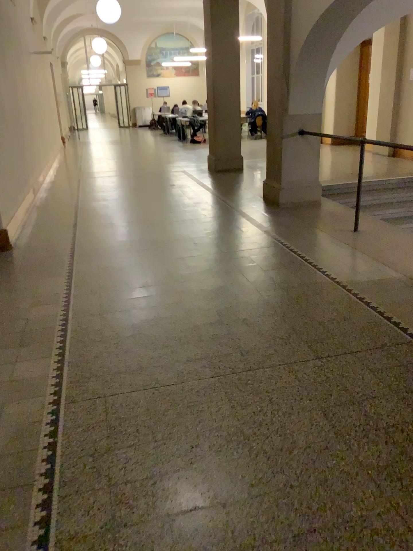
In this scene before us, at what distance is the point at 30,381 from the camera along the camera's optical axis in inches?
99.3

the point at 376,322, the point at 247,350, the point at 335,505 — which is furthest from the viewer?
the point at 376,322

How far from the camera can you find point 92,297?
3543 millimetres

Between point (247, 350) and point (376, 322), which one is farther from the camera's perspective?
point (376, 322)

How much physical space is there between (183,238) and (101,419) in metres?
2.93

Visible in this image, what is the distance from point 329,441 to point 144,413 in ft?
2.84

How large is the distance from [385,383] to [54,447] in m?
1.64

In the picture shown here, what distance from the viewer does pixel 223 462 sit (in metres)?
1.89

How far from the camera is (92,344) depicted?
2861 mm

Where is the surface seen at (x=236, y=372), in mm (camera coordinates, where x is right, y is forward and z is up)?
(170, 2502, -565)

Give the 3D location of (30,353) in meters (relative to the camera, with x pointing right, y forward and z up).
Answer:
(-1.08, 2.81, -0.51)

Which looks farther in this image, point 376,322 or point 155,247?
point 155,247

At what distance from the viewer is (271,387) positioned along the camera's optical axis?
92.9 inches

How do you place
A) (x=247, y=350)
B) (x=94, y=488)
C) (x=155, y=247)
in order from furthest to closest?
(x=155, y=247)
(x=247, y=350)
(x=94, y=488)

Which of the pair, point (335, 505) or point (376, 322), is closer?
point (335, 505)

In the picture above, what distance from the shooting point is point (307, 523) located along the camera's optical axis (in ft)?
5.25

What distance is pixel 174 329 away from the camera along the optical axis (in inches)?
118

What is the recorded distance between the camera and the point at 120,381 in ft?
8.13

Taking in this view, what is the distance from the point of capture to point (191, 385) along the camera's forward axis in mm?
2408

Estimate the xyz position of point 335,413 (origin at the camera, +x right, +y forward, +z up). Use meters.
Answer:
(0.61, 2.14, -0.68)

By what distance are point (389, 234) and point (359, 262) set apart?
2.99 feet

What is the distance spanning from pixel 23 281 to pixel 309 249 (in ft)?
8.58

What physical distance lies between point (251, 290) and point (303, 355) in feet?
3.17
